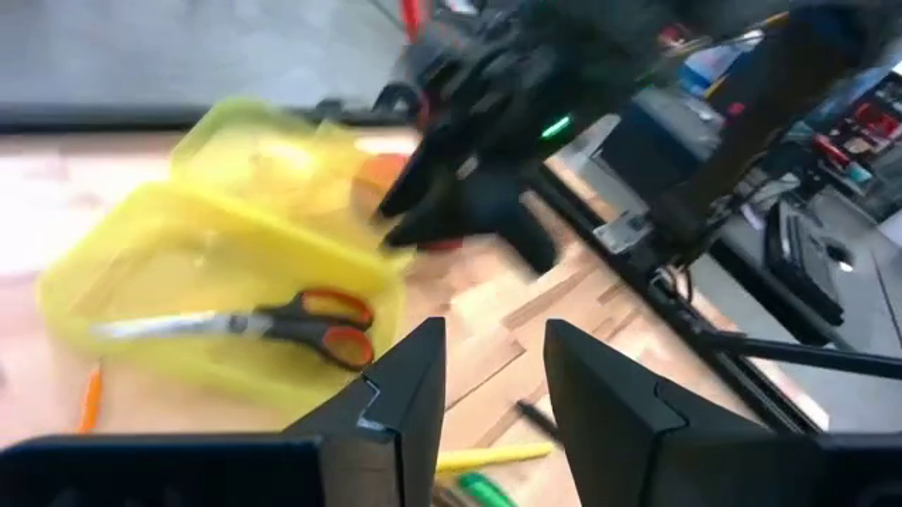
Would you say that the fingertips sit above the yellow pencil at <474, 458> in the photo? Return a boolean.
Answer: True
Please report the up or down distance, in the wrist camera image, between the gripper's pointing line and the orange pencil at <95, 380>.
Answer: 10.5cm down
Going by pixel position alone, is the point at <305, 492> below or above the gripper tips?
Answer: Below
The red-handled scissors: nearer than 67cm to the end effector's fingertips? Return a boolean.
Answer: True
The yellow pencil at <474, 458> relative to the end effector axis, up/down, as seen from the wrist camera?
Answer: 21.3cm down
